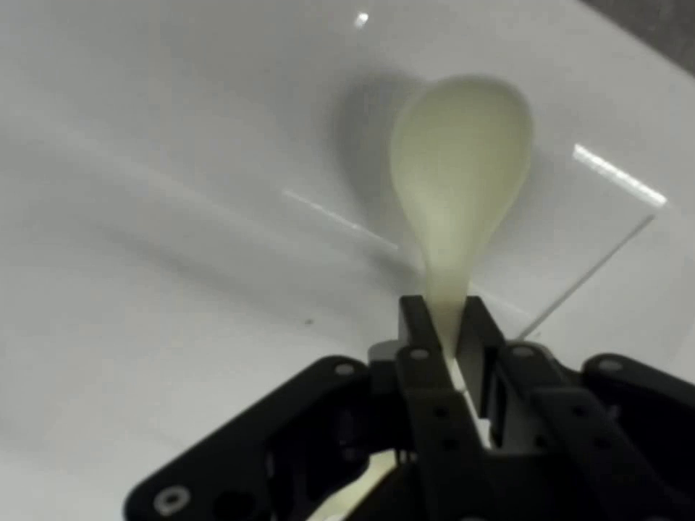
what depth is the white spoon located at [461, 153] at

~155 mm

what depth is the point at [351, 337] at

~216 mm

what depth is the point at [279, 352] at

~225 mm

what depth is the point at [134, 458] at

~278 mm

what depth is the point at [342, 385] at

~113 mm

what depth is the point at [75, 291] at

~213 mm

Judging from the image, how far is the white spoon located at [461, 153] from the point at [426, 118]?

~14 mm

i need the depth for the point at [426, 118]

~155 mm

